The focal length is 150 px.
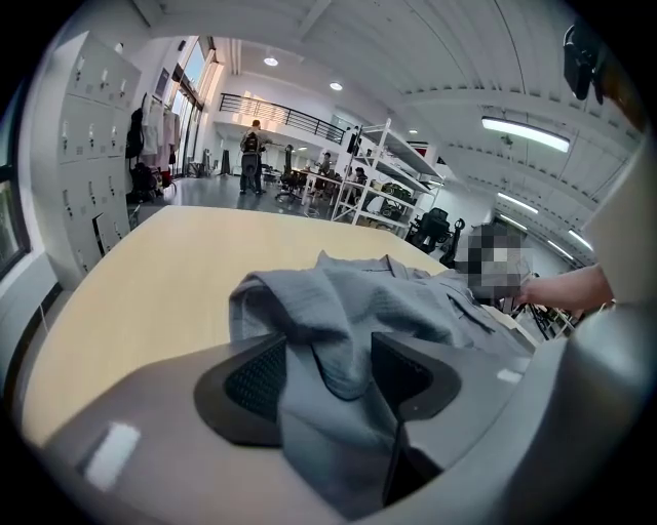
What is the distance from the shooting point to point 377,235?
2.284ft

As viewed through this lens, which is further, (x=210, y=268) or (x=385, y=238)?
(x=385, y=238)

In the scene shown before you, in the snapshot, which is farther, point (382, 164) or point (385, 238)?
point (382, 164)

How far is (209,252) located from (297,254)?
6.85 inches

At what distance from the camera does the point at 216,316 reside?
0.496 feet

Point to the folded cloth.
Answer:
(339, 308)

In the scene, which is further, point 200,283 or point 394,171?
point 394,171

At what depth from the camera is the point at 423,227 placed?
243.1 cm

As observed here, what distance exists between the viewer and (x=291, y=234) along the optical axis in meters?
0.425

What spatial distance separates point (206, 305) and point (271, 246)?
0.197 m

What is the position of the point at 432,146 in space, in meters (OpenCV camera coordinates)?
(2.443, -2.633, 2.651)

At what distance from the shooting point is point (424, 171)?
2.639m

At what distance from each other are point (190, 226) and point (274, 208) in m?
2.601

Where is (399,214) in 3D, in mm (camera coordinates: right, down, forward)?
(1440, -897, 2796)

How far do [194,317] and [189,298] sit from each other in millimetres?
33

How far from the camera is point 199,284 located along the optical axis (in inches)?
7.15

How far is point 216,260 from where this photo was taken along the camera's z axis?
9.32 inches

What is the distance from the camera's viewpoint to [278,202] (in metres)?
3.134
